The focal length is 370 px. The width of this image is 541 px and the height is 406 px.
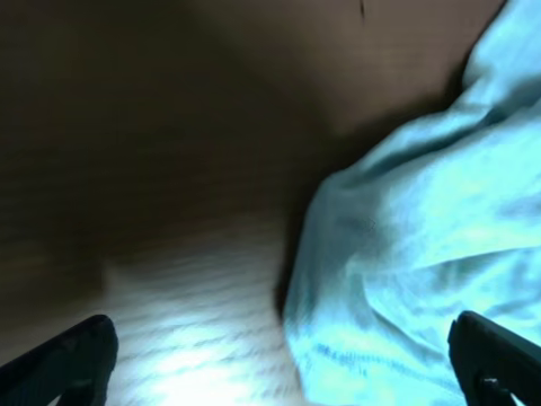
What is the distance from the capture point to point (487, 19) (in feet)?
0.470

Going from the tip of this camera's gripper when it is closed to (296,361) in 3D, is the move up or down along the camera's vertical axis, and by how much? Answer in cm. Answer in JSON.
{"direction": "down", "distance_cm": 2.3}

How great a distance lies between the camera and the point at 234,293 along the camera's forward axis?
12.1 cm

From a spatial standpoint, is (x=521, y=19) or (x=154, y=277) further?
(x=521, y=19)

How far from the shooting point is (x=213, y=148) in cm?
11.4

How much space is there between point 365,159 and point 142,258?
8.1 cm

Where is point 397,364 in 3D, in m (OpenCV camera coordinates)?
(0.050, 0.063, 0.141)

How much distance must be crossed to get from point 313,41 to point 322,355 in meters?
0.109

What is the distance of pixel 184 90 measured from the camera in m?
0.109

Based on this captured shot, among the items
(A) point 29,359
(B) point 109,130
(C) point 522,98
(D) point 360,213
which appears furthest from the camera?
(C) point 522,98

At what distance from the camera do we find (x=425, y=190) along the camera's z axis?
0.434 ft

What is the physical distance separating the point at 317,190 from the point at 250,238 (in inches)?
1.12

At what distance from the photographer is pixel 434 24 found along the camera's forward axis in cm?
13.5

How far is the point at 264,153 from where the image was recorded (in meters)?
0.119

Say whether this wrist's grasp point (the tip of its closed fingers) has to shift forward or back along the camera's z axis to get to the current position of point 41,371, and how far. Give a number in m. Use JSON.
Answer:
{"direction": "back", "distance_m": 0.027}

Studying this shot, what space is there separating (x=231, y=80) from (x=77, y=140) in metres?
0.047

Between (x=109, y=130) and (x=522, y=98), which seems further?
(x=522, y=98)

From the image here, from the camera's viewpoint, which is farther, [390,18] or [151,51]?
[390,18]

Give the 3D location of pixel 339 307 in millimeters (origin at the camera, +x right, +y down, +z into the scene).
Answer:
(25, 37, 129)

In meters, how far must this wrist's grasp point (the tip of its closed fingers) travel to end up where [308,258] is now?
0.036

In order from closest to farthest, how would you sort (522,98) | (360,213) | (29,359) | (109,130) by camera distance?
(29,359) < (109,130) < (360,213) < (522,98)

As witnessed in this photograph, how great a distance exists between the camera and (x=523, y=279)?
16.3 cm

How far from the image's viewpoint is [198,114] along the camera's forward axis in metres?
0.111

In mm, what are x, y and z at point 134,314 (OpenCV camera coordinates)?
(-41, 33, 111)

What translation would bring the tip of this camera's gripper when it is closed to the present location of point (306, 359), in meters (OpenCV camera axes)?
(0.010, 0.022, 0.035)

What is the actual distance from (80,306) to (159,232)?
0.030m
